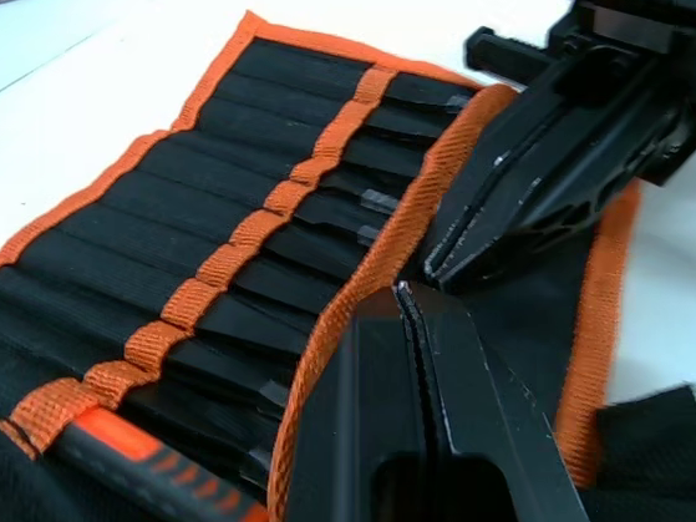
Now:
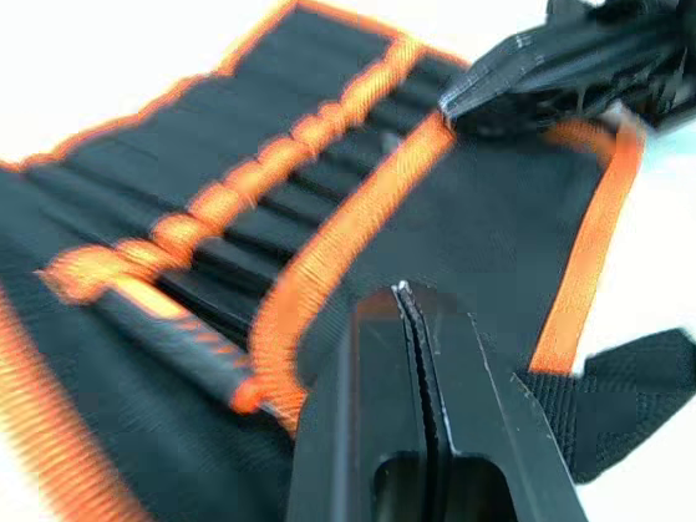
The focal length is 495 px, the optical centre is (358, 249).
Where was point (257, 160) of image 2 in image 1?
[231, 242]
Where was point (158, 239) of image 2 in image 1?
[134, 357]
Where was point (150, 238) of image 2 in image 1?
[123, 356]
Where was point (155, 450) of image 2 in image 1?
out of view
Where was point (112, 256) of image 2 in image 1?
[81, 387]
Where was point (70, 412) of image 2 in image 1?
out of view
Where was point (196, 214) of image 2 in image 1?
[168, 321]
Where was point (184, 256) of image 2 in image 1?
[163, 371]
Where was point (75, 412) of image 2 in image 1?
out of view
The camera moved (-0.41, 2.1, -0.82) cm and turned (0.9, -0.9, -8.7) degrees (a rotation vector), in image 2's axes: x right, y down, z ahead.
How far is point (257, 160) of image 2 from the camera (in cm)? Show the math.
In image 1: (231, 242)
Lens distortion: small
Corrected for the turn = (231, 242) rotated by (-0.9, 0.9, 8.7) degrees = (241, 231)
Disparity in y = 231 - 160 = 71 px
Pixels from centre = 231 - 249 = -18 px
Depth = (focal length · move down - pixels from centre · move ahead) / disparity = (495 · 2.1 - (-18) · (-0.82)) / 71 = (1039.5 - 14.76) / 71 = 1024.74 / 71 = 14.4 cm
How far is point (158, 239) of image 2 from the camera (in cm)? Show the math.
In image 1: (134, 357)
Lens distortion: small
Corrected for the turn = (134, 357) rotated by (-0.9, 0.9, 8.7) degrees = (128, 330)
Disparity in y = 330 - 239 = 91 px
Pixels from centre = 330 - 249 = 81 px
Depth = (focal length · move down - pixels from centre · move ahead) / disparity = (495 · 2.1 - 81 · (-0.82)) / 91 = (1039.5 - (-66.42)) / 91 = 1105.92 / 91 = 12.2 cm
